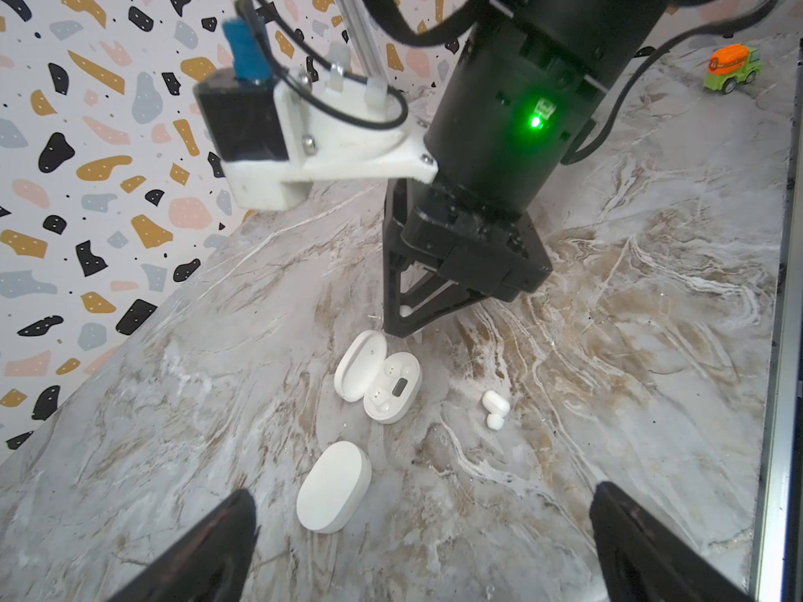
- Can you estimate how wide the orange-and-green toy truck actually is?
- 51 mm.
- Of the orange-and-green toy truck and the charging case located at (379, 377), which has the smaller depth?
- The charging case.
